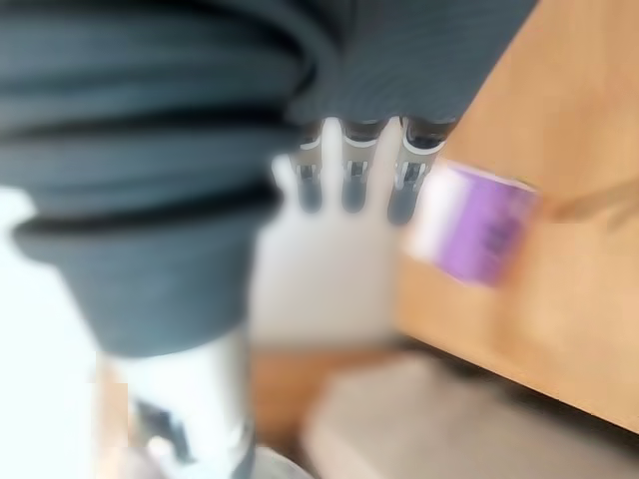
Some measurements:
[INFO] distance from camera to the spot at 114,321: 74 millimetres
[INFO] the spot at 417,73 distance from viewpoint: 69 millimetres
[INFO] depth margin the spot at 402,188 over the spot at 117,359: 73 millimetres
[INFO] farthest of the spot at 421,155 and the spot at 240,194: the spot at 421,155
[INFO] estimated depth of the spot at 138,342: 78 millimetres
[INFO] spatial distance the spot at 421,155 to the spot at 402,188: 27 millimetres
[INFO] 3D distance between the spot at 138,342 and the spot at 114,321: 8 millimetres
